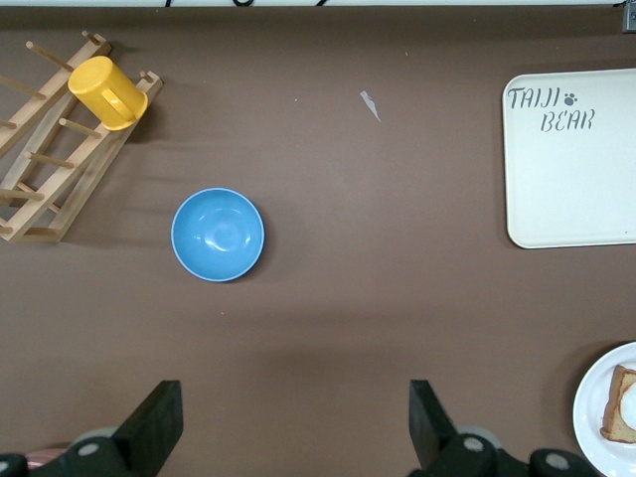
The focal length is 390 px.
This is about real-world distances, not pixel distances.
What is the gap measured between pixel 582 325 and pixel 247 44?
0.673m

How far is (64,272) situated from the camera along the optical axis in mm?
605

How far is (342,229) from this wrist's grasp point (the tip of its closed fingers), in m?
0.439

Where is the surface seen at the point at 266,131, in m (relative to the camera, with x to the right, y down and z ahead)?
(-0.084, -0.171, 0.592)

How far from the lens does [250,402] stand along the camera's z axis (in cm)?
60.2

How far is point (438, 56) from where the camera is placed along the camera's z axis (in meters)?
0.583

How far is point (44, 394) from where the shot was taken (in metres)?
0.610

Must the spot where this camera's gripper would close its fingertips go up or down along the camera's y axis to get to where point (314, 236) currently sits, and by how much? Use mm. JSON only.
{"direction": "up", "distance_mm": 73}

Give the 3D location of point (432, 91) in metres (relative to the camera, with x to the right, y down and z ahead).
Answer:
(0.170, -0.230, 0.585)

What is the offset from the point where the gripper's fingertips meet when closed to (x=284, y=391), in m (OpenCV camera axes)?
(-0.047, 0.169, 0.436)

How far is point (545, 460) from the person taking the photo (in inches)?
3.75

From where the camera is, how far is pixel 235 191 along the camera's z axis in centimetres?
54.8

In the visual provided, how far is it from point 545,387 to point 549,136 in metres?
0.385

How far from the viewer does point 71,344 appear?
607 mm

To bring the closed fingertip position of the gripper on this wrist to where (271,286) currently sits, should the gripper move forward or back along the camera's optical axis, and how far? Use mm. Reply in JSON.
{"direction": "forward", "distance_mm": 433}

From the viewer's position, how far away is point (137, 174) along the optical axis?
59.9 centimetres

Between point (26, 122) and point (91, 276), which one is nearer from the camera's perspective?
point (26, 122)

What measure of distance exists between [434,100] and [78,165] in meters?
0.531

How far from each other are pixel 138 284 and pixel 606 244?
72.6cm

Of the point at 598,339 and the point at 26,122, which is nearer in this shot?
the point at 26,122

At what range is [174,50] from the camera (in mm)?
592

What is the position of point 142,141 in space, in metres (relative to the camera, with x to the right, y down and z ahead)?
(-0.278, -0.158, 0.597)

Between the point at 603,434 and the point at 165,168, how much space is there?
0.775m

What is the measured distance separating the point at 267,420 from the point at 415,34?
640mm
